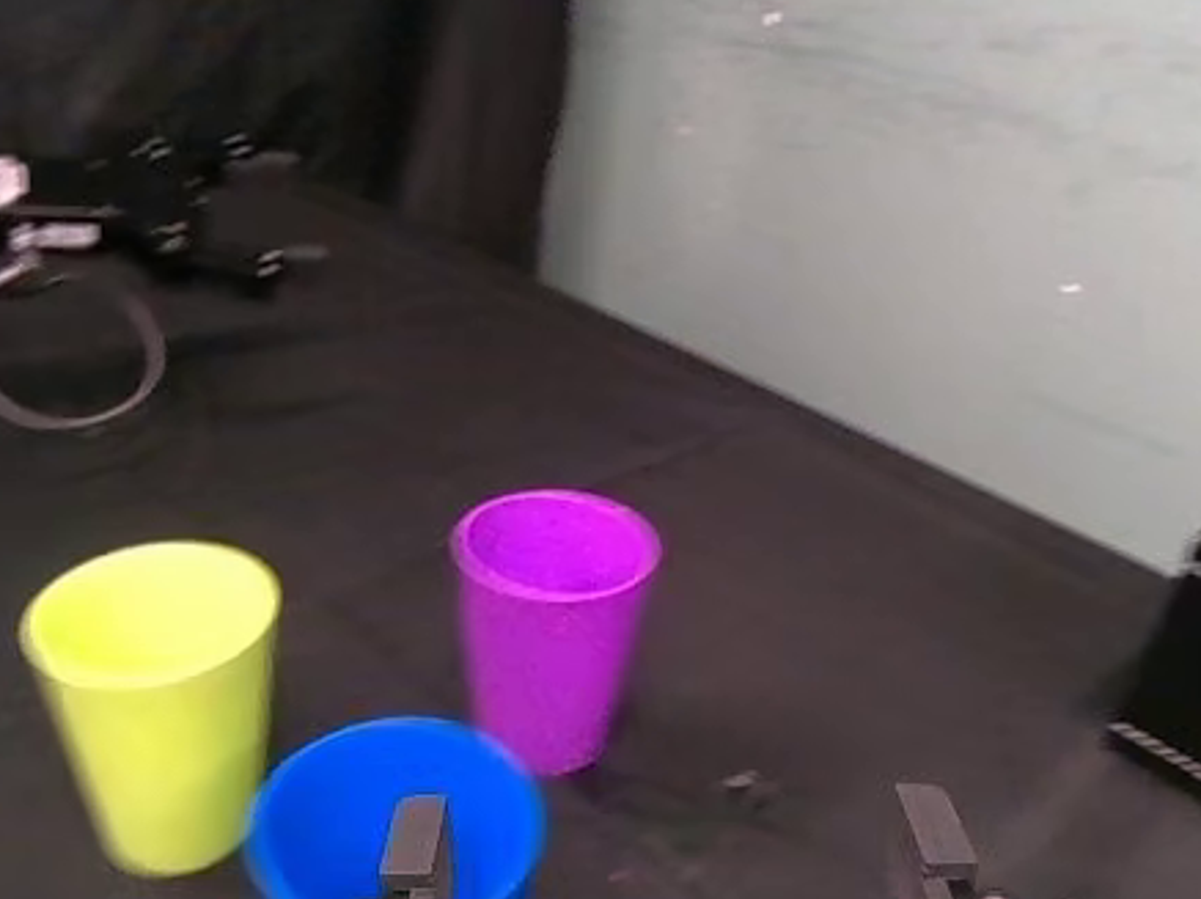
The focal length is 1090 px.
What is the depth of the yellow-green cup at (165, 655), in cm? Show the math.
True size ≈ 9.4 cm
Opposite edges: (123, 550), (241, 840)
Size in pixels = √((241 - 123)² + (840 - 550)²) = 313 px
Distance = focal length × true size / size in pixels = 1090 × 9.4 / 313 = 32.7 cm
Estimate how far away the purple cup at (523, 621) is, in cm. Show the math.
True size ≈ 5.7 cm
Opposite edges: (460, 602), (631, 654)
Size in pixels = √((631 - 460)² + (654 - 602)²) = 179 px
Distance = focal length × true size / size in pixels = 1090 × 5.7 / 179 = 34.7 cm
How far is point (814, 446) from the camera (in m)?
0.608
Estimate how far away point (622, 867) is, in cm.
33.8
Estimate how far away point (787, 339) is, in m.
0.988
